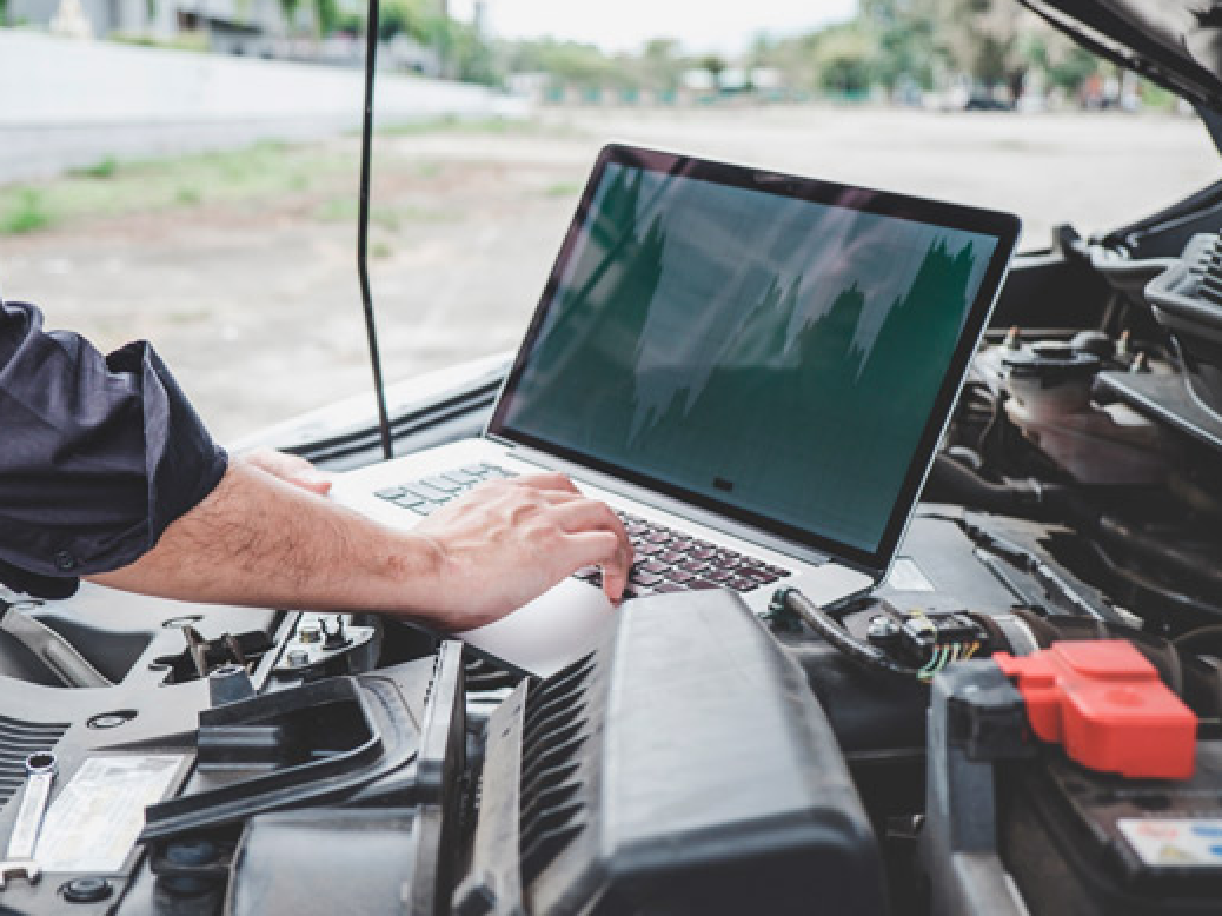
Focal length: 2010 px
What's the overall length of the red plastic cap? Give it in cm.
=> 9.6 cm
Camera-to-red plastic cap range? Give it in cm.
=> 85.1 cm
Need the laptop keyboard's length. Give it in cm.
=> 27.2 cm
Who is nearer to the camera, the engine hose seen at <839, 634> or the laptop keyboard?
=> the engine hose
